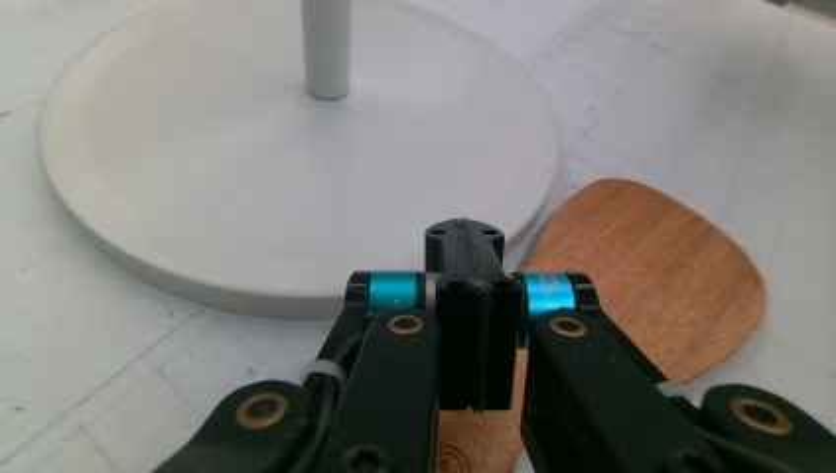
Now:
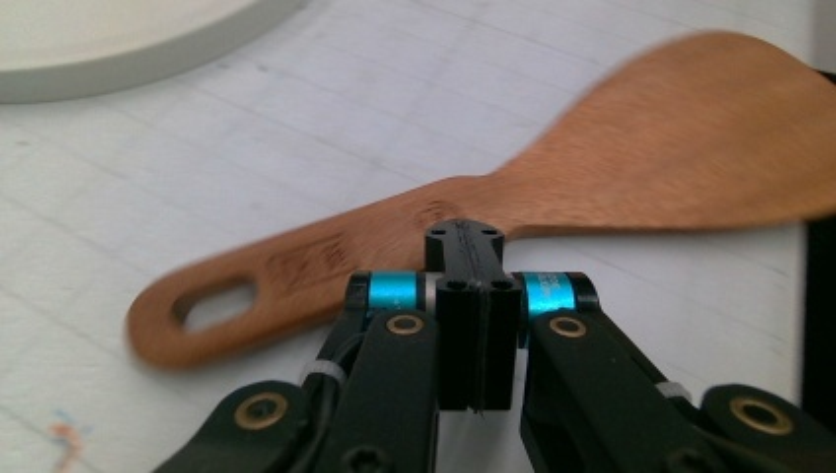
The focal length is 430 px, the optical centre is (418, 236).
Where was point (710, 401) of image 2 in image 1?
on the gripper
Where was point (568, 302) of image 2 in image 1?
on the gripper
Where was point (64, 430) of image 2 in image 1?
out of view
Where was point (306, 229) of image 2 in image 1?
out of view
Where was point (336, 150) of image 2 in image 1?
hidden
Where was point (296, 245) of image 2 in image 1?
out of view
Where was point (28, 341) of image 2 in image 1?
out of view
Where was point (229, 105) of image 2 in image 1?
hidden
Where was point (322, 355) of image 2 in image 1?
on the gripper
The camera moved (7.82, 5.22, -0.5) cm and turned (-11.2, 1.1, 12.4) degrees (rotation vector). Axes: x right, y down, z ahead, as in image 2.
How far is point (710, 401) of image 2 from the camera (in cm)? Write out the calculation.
Same point in image 1: it moves with the camera, so can't triangulate
Depth ≈ 5.5 cm
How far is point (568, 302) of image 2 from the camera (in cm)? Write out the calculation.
Same point in image 1: it moves with the camera, so can't triangulate
Depth ≈ 7.6 cm
